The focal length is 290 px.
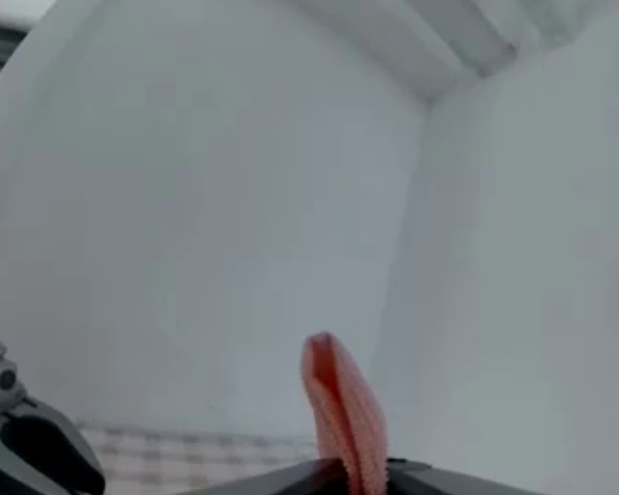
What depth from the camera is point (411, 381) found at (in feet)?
1.96

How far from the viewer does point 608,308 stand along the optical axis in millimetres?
293

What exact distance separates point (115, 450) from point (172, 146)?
59.9cm

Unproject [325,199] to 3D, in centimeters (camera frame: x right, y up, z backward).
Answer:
(4.0, 12.1, -74.3)

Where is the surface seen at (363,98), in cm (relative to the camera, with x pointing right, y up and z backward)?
(14.4, 43.8, -81.9)

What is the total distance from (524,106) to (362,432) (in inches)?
31.34

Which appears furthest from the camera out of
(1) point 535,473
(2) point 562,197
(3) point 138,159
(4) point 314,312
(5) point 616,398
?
(4) point 314,312

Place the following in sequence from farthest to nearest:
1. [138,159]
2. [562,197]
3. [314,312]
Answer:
[314,312] > [138,159] > [562,197]

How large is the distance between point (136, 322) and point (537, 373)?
76.4 centimetres

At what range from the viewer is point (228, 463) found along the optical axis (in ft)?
1.46

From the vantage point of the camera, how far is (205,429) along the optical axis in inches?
21.72

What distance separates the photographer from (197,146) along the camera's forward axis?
0.64m

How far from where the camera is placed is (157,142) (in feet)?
1.98

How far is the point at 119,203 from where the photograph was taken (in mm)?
563

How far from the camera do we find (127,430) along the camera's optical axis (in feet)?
1.56

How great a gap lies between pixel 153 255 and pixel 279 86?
1.628 ft

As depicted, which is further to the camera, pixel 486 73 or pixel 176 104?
pixel 486 73

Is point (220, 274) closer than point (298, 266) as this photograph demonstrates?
Yes

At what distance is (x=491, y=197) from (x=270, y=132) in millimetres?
533

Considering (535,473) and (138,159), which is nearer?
(535,473)

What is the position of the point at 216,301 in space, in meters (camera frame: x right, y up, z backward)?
(-0.203, -0.110, -0.618)

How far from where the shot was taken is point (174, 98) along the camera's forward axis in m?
0.62

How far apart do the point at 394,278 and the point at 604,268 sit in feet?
1.70
